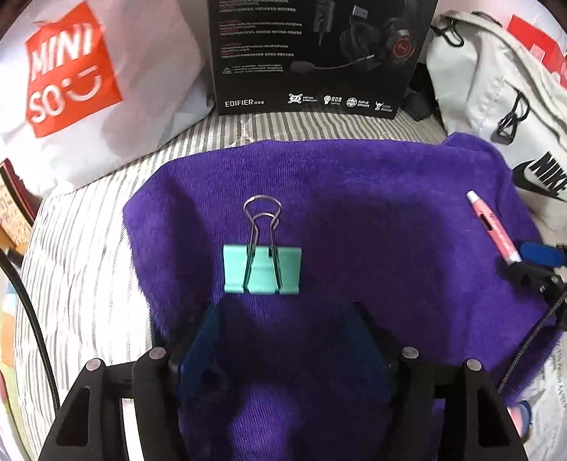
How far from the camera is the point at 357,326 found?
3.78 inches

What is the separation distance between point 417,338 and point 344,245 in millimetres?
77

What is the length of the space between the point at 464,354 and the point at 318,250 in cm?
13.0

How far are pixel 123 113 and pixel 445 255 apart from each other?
260 mm

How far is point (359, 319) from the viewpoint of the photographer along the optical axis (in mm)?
95

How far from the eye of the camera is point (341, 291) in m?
0.13

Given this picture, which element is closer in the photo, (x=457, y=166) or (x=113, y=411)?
(x=113, y=411)

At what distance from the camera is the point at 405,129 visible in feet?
0.79

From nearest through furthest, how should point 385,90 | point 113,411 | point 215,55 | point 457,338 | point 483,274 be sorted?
point 113,411 → point 457,338 → point 483,274 → point 215,55 → point 385,90

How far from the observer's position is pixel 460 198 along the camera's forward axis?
0.18 metres

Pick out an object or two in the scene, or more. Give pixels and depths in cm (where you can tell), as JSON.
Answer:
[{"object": "white Miniso bag", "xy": [76, 74]}, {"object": "grey striped bedsheet", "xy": [95, 270], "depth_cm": 13.3}, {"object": "purple towel", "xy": [364, 217], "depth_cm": 15.8}, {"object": "teal binder clip", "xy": [262, 269], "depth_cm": 12.2}, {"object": "black Edifier headset box", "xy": [318, 44], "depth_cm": 16.3}]

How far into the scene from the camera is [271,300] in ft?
0.41

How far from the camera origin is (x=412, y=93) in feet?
0.84

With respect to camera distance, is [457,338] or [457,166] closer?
[457,338]

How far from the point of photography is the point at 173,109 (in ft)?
0.57

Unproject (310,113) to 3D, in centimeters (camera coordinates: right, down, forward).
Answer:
(2.9, -12.9, 23.5)

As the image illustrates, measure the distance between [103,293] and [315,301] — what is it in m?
0.14

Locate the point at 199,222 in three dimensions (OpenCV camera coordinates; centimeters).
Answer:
(-5.2, -0.6, 13.9)
